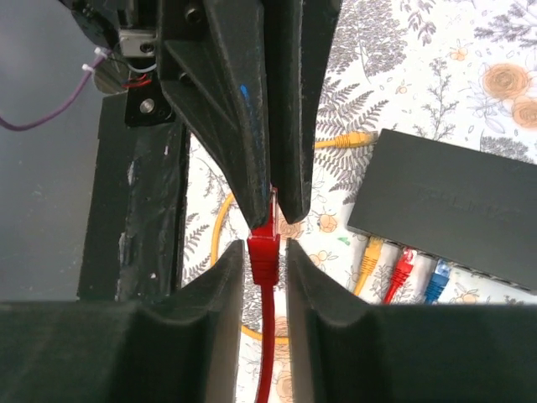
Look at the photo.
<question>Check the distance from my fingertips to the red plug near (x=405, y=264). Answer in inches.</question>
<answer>7.1</answer>
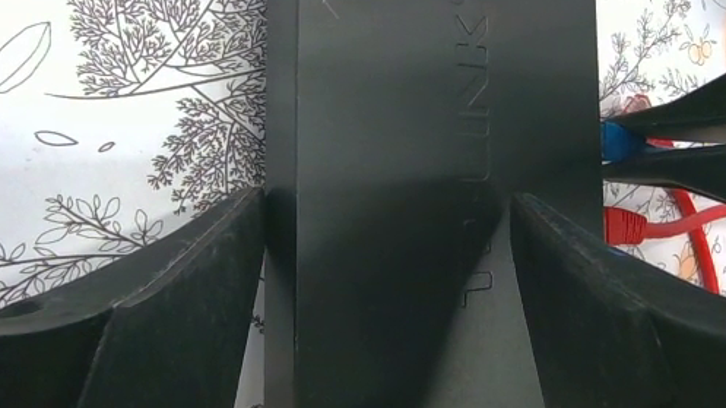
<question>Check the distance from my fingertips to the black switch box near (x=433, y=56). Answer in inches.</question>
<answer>1.6</answer>
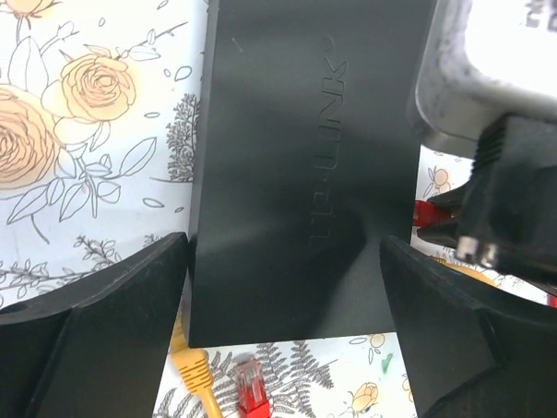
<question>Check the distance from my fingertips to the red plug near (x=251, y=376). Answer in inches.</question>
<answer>3.1</answer>
